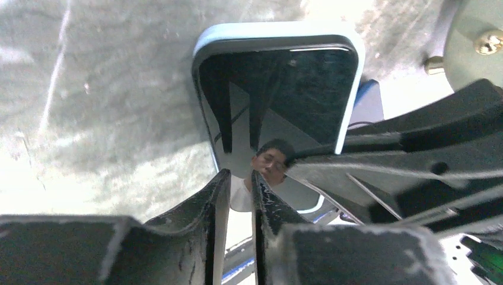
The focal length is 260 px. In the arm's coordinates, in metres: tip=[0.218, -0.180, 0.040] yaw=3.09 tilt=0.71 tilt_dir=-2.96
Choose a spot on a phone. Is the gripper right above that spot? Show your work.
Phone: at (279, 88)
Spot straight below the gripper: (220, 154)
Error right in the image ≈ 0.019 m
Error up in the image ≈ 0.052 m
Image right, in the arm's axes = (cos(yaw), sin(yaw)) = (cos(3.09), sin(3.09)) = (-0.999, 0.052)
Image up, in the arm's axes = (-sin(yaw), cos(yaw)) = (-0.052, -0.999)
Move = error right × image right + error up × image up = 0.019 × (-0.999, 0.052) + 0.052 × (-0.052, -0.999) = (-0.022, -0.051) m
New position = tip + move = (0.218, -0.180) + (-0.022, -0.051) = (0.196, -0.231) m
Distance to move = √((-0.022)² + (-0.051)²) = 0.056 m
Lined up (within 0.02 m)? 0.056 ≥ 0.02, so no
